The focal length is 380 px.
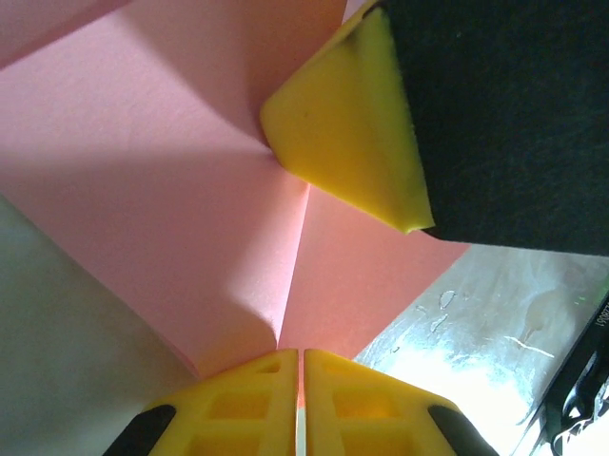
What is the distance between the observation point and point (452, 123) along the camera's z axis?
47 millimetres

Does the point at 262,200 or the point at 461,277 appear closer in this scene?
the point at 262,200

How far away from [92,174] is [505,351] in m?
0.203

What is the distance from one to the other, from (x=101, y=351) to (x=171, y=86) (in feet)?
0.172

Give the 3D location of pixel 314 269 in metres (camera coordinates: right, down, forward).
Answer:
(0.004, 0.010, 0.100)

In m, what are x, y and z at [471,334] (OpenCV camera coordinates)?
(0.076, 0.046, 0.163)

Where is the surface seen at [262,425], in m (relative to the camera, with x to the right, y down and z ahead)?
(-0.006, 0.031, 0.059)

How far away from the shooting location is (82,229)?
0.214 ft

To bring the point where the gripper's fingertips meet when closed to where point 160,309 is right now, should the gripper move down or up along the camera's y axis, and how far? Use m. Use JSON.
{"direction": "up", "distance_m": 0.018}

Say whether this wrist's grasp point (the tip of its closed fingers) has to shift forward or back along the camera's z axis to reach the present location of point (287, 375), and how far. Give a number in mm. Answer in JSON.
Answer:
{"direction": "back", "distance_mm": 18}

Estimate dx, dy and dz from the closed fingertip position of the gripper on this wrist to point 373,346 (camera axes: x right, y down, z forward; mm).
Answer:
(24, 4, 29)

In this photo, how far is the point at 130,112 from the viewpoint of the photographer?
66 millimetres

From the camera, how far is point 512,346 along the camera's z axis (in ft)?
0.637

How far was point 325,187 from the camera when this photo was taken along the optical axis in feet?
0.239

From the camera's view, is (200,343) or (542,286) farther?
(542,286)

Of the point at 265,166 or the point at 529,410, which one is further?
the point at 529,410

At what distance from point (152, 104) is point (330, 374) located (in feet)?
0.206

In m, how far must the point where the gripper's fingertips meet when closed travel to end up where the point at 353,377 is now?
0.022

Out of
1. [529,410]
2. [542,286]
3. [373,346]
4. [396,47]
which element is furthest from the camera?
[529,410]

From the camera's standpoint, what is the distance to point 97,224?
2.62 inches

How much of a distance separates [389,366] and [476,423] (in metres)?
0.095

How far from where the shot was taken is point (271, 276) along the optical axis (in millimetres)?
92

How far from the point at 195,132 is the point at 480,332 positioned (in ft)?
0.505

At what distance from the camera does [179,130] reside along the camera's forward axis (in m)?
0.071

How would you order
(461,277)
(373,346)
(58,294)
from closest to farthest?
(58,294) → (373,346) → (461,277)

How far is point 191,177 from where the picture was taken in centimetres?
7.5

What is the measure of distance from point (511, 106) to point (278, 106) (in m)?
0.040
